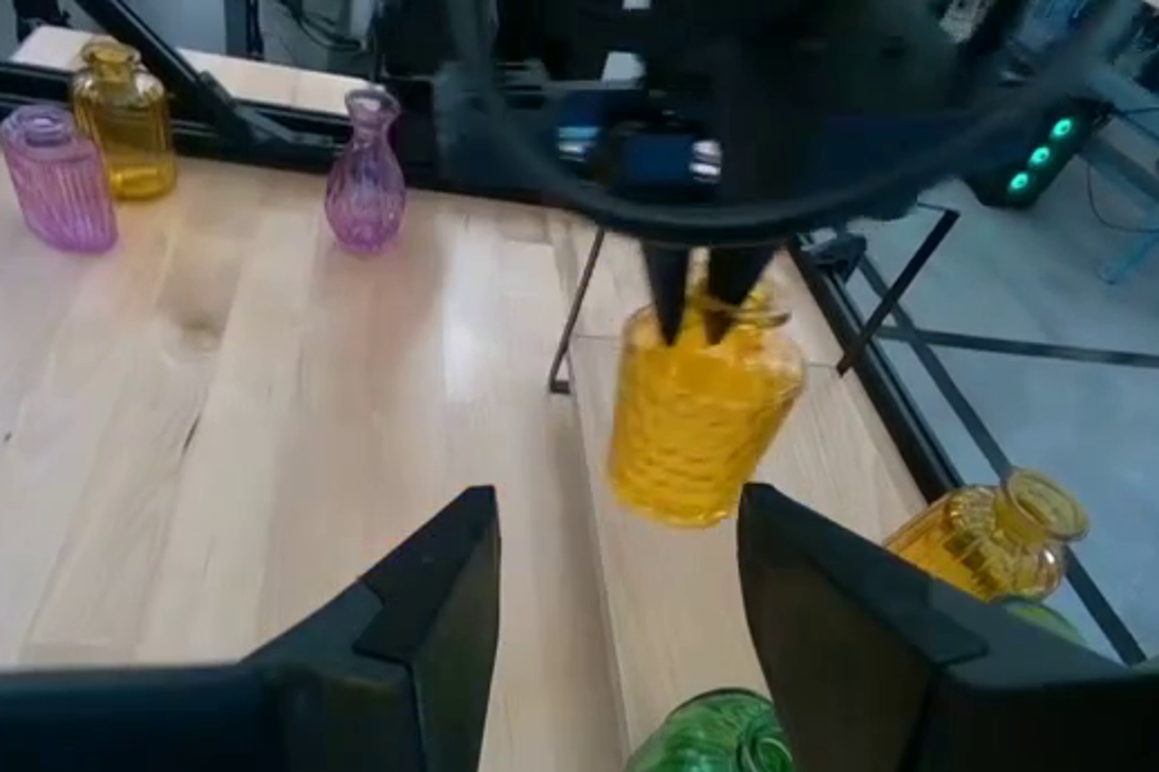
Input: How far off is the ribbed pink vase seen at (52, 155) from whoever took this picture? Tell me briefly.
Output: Approximately 448 mm.
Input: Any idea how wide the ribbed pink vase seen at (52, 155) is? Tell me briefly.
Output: Probably around 55 mm.
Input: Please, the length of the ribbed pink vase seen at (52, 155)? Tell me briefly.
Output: 94 mm, roughly.
